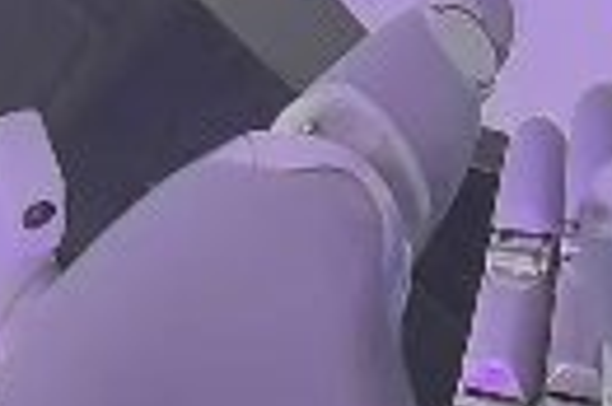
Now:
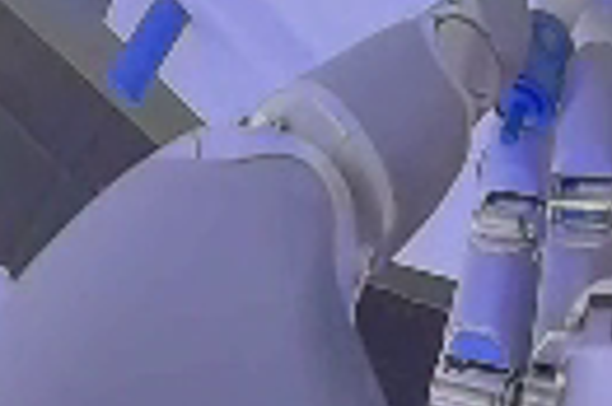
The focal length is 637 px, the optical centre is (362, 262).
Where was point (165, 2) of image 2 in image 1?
out of view
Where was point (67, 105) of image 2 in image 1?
out of view
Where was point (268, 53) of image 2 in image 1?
out of view
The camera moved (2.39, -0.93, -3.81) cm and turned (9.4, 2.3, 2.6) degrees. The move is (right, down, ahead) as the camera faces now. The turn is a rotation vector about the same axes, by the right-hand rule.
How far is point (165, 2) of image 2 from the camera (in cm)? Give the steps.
Match in image 1: out of view, so can't triangulate
Estimated depth ≈ 23.8 cm
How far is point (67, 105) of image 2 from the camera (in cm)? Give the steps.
Match in image 1: out of view, so can't triangulate
Estimated depth ≈ 118.1 cm
